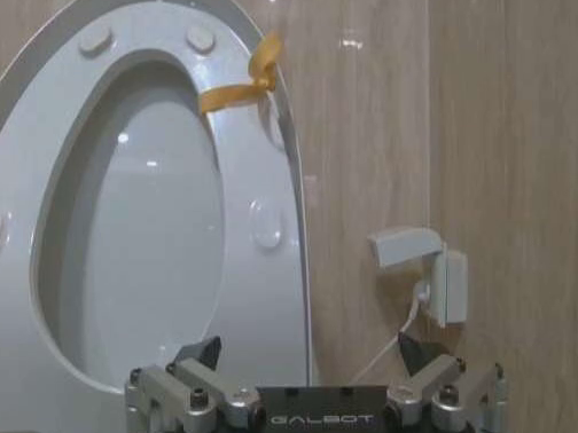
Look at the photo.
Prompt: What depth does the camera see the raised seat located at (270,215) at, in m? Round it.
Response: 0.40

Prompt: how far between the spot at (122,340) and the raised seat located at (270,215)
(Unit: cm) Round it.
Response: 22

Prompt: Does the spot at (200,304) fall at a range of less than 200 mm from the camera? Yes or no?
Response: No

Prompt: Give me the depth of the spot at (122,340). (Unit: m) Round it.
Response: 0.44

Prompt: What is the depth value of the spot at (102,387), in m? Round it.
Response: 0.38

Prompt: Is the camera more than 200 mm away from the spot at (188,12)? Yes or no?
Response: Yes

